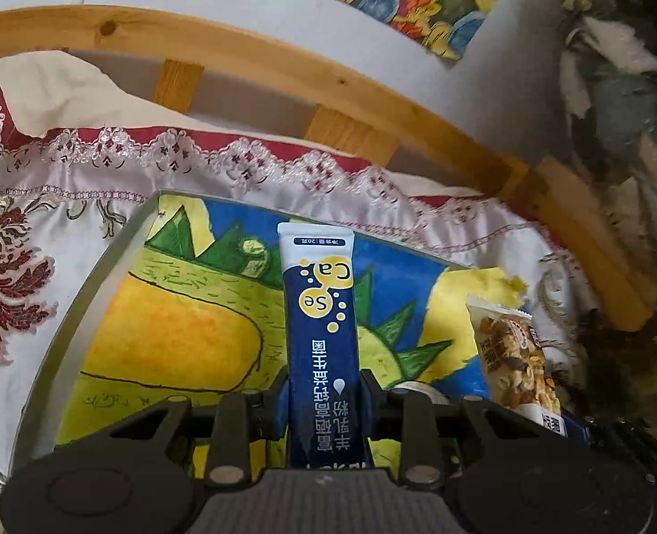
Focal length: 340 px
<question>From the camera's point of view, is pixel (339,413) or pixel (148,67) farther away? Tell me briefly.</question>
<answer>Pixel (148,67), by depth.</answer>
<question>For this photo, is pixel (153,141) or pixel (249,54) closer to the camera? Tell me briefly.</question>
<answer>Pixel (153,141) is closer.</answer>
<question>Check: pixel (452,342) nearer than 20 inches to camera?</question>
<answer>Yes</answer>
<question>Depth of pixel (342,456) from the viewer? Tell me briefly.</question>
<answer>The depth is 4.5 inches.</answer>
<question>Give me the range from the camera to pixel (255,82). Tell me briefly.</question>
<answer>Approximately 13.0 inches.</answer>
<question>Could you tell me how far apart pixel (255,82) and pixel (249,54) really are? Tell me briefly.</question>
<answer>1.4 inches or so.</answer>
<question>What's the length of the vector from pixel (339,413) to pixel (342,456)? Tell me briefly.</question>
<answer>They're about 0.7 inches apart.</answer>
